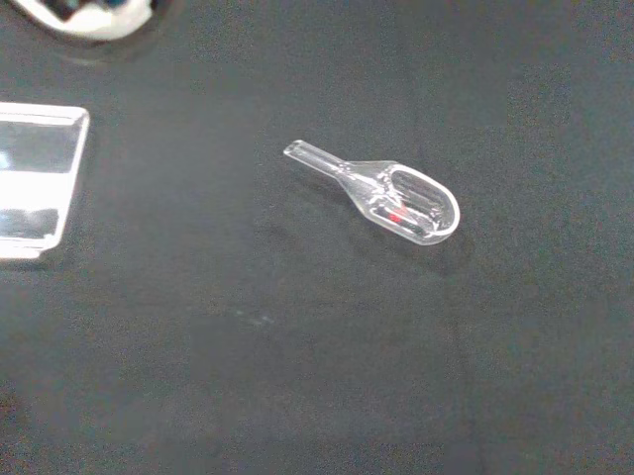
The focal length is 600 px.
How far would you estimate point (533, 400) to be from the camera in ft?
0.98

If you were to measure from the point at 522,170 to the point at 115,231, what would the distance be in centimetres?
24.7

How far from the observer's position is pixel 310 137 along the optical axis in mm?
378

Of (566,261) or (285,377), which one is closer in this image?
(285,377)

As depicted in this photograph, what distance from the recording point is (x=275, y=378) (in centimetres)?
28.9

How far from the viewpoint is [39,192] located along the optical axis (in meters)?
0.33

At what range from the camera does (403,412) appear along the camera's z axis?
0.29m

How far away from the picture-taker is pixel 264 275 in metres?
0.32

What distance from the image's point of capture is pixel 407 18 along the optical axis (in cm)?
45.5

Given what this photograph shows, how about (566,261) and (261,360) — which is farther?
(566,261)

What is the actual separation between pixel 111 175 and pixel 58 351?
106 millimetres

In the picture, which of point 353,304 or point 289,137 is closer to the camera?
point 353,304

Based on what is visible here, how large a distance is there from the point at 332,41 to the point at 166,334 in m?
0.25

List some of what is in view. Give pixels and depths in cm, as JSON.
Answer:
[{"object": "black cloth", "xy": [297, 377], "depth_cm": 29.1}]

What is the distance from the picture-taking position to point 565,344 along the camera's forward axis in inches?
12.53

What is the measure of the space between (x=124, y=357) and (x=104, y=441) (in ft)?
0.13

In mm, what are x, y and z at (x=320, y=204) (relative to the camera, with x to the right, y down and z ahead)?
(0, -20, 350)

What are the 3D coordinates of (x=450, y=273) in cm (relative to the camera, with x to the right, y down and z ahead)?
(7.2, 1.9, 33.4)
